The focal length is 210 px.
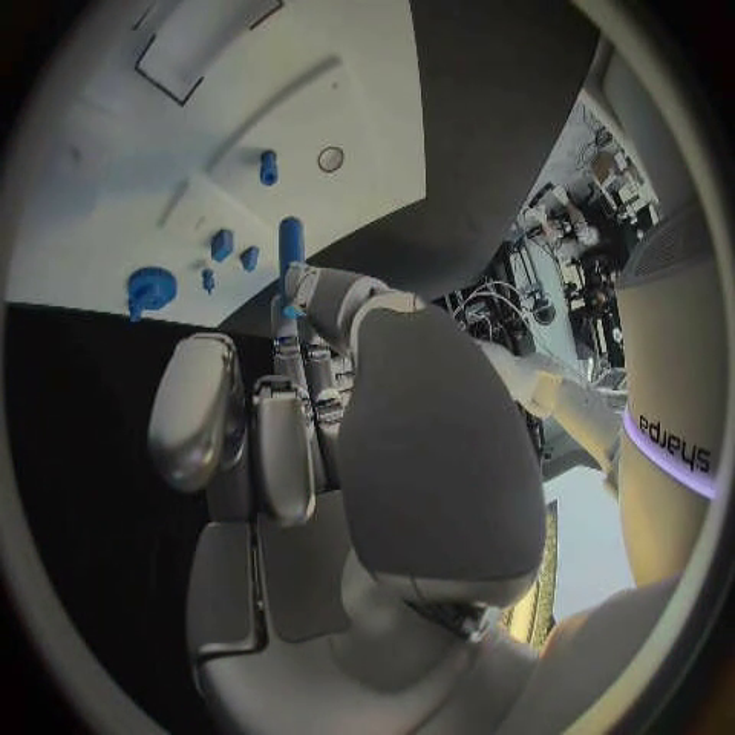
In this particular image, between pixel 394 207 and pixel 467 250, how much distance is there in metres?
0.240

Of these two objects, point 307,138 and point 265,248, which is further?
point 265,248

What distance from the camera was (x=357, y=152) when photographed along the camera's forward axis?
0.466ft

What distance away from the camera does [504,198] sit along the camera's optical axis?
0.236 m

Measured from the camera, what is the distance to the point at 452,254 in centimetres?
38.3

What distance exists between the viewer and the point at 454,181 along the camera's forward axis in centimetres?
20.0

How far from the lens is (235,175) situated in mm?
116

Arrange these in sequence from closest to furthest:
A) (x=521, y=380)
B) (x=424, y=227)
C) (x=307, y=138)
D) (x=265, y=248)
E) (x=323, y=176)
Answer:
(x=307, y=138)
(x=323, y=176)
(x=265, y=248)
(x=424, y=227)
(x=521, y=380)

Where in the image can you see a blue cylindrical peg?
(290,244)

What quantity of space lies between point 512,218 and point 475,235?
0.260 feet

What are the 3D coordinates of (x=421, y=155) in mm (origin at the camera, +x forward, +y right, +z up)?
(160, 59, 166)

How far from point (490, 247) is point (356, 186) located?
36.3 centimetres

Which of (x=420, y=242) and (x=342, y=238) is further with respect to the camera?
(x=420, y=242)

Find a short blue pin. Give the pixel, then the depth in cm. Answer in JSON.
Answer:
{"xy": [267, 167], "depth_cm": 11.1}

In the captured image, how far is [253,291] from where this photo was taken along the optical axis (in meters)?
0.283

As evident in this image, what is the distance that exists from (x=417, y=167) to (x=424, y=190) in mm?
38

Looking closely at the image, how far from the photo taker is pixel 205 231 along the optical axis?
148 mm

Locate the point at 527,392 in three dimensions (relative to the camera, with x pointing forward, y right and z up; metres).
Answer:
(0.353, 0.345, -0.045)

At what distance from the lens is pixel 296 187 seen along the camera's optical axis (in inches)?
6.02
